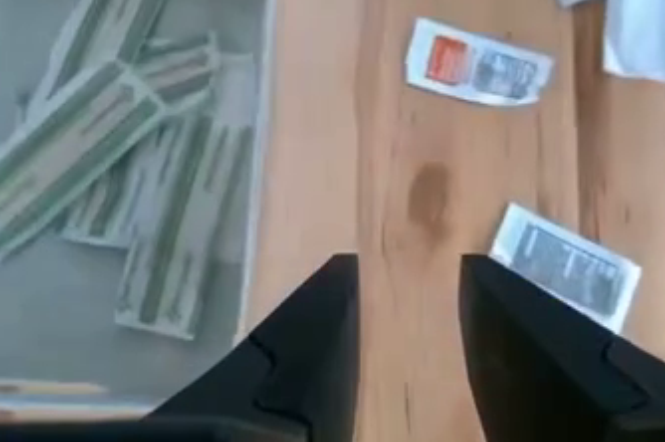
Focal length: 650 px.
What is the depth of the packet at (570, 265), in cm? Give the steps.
Physical size ≈ 6.4 cm
Edges: (500, 223), (631, 301)
Size in pixels = sqrt((631 - 500)^2 + (301 - 223)^2) = 152 px
Depth = focal length * physical size / size in pixels = 650 * 6.4 / 152 = 27.4 cm
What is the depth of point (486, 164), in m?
0.279
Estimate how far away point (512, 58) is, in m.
0.290
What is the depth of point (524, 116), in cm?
28.5
